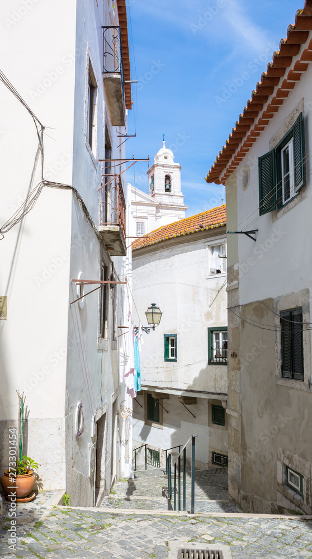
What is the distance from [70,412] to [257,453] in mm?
4586

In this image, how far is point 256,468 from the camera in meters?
8.91

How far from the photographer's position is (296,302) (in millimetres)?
7207

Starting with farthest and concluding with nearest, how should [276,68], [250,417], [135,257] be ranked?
1. [135,257]
2. [250,417]
3. [276,68]

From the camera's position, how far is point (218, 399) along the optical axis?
52.1 ft

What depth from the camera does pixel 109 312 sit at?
10672 mm

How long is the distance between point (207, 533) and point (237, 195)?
7671 millimetres

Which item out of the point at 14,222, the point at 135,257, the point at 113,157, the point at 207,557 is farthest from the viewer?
the point at 135,257

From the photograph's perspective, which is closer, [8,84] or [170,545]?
[170,545]

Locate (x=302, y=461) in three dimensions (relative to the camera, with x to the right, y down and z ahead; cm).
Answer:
(219, 273, 679)

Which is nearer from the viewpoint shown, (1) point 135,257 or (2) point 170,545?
(2) point 170,545

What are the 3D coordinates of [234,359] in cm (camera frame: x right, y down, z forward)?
(181, 187, 1055)

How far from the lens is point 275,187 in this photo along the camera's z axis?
8.17m

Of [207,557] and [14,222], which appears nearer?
[207,557]

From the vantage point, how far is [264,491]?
27.5ft

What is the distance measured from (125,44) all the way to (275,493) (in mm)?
11090

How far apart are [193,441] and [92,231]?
3.82 m

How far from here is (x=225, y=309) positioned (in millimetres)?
16594

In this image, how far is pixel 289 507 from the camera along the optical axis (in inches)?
281

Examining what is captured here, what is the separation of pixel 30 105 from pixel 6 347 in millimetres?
3279

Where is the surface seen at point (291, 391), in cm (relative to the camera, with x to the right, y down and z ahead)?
(221, 183, 743)

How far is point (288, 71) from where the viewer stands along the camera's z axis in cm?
713

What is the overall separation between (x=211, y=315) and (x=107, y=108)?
358 inches
